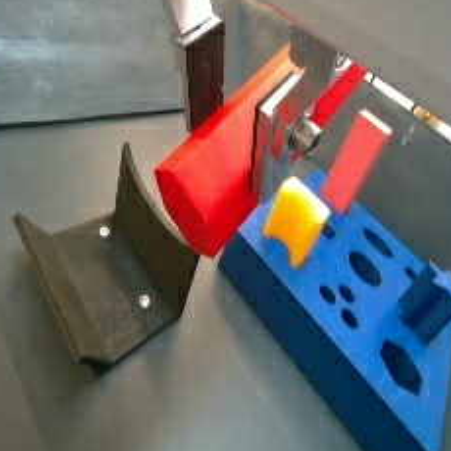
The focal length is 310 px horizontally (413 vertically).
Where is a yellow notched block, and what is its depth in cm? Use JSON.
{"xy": [293, 218], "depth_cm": 32.2}
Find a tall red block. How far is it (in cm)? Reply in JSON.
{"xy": [353, 155], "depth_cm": 39.8}
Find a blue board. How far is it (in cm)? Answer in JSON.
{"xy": [365, 320], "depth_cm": 30.9}
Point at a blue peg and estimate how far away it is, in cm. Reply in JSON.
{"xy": [436, 297], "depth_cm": 30.4}
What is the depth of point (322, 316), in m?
0.292
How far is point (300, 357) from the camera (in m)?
0.304
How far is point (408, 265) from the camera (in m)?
0.405
